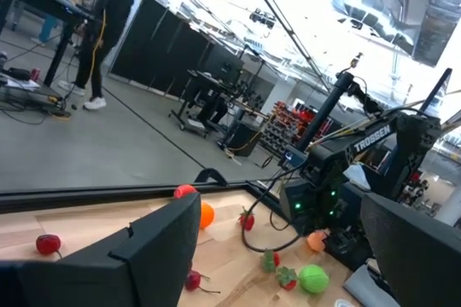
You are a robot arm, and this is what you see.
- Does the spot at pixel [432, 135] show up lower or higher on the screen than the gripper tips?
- Higher.
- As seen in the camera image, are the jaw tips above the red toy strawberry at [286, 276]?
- Yes.
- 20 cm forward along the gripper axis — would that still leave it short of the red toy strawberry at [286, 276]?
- Yes.
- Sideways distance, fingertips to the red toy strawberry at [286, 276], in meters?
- 0.040 m right.
